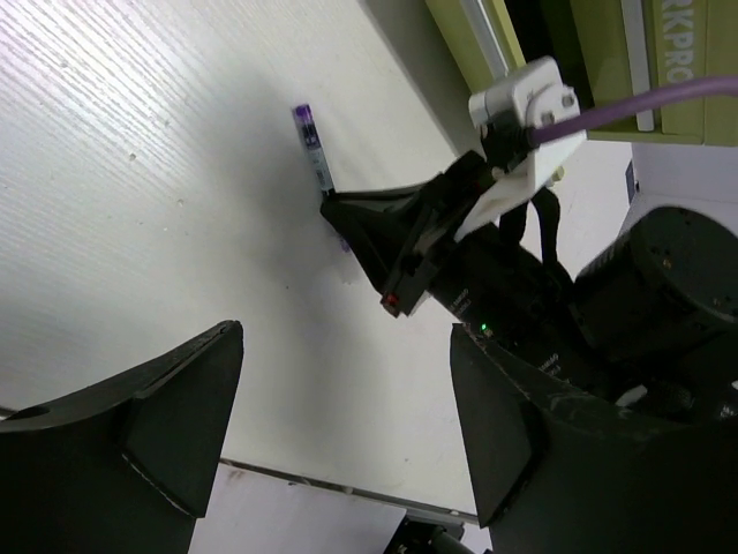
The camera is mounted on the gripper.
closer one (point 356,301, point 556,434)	point 556,434
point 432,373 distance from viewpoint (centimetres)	51
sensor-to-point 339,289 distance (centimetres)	36
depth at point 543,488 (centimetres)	7
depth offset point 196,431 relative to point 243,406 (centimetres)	-22
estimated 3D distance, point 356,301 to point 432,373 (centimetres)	17
